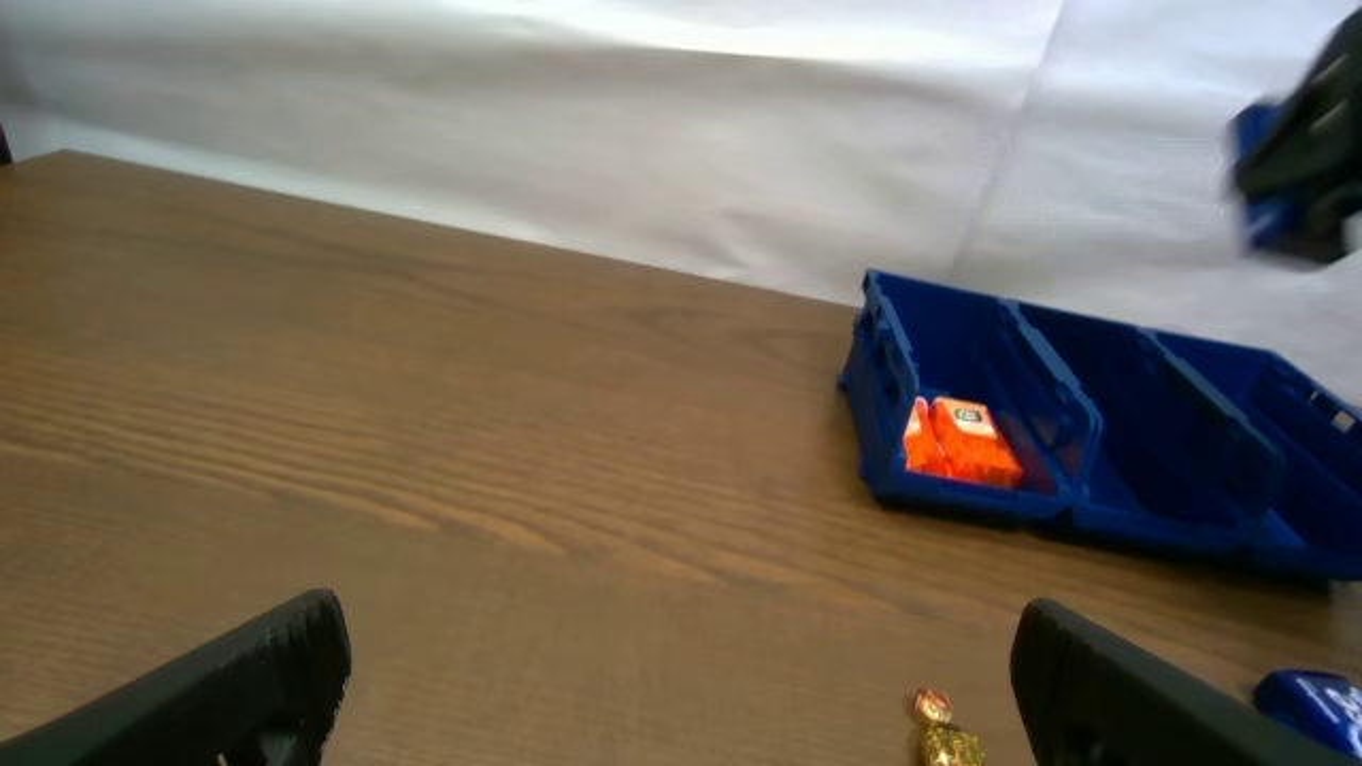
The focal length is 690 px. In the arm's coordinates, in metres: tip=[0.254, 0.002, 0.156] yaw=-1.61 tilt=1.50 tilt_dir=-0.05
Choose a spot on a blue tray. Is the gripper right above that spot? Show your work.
Blue tray: pixel (1188, 447)
Where the gripper would land: below the picture
Offset right in the picture ≈ 0.319 m
Offset up in the picture ≈ 0.286 m
Picture right, in the arm's axes = (cos(yaw), sin(yaw)) = (cos(-1.61), sin(-1.61)) = (-0.039, -0.999)
Picture up, in the arm's axes = (-sin(yaw), cos(yaw)) = (0.999, -0.039)
Move = offset right × picture right + offset up × picture up = 0.319 × (-0.039, -0.999) + 0.286 × (0.999, -0.039) = (0.273, -0.330) m
New position = tip + move = (0.254, 0.002) + (0.273, -0.330) = (0.527, -0.328) m
Distance to move = √(0.273² + (-0.330)²) = 0.428 m
Lined up (within 0.02 m)? 0.428 ≥ 0.02, so no
